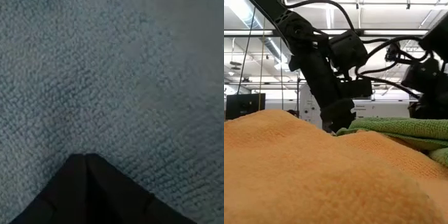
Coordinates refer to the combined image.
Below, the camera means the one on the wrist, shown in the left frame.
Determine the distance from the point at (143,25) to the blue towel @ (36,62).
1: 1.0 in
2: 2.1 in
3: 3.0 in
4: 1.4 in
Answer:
4
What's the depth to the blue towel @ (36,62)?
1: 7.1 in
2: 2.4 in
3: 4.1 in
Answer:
3
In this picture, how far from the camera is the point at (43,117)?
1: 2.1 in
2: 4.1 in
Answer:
2
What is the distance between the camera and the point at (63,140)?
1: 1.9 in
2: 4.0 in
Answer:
2
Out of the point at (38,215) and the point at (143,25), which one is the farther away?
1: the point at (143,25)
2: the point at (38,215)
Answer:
1
